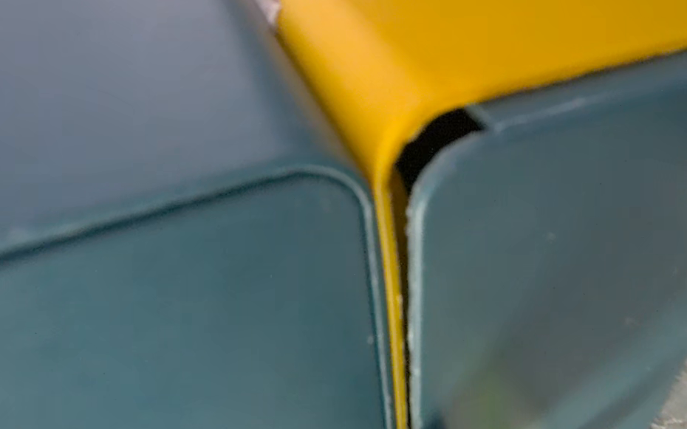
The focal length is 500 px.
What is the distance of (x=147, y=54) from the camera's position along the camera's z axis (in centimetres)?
7.1

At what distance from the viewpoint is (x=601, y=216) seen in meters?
0.06

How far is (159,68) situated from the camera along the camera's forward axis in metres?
0.07

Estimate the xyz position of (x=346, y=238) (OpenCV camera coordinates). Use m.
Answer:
(0.001, 0.003, 0.057)

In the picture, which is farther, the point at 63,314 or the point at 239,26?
the point at 239,26

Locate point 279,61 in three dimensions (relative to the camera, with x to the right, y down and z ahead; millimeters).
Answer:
(-8, -19, 70)

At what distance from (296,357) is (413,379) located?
0.02 m

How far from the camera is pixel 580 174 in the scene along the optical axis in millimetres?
57

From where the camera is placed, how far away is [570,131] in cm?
5.3

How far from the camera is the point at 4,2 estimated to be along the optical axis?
0.285 ft

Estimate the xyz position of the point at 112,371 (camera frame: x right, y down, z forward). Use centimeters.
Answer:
(-2.4, 1.5, 5.7)

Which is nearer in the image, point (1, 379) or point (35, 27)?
point (1, 379)

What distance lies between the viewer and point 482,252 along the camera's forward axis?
6.0cm

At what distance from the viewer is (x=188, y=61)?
68mm

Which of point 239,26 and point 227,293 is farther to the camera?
point 239,26

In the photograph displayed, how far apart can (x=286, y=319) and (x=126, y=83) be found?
0.03 meters

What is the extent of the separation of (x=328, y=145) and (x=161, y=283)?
0.02 m

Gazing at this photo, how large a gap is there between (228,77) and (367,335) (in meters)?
0.04

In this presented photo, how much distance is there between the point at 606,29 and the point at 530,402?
62 millimetres

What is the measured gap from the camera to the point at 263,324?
0.06 metres
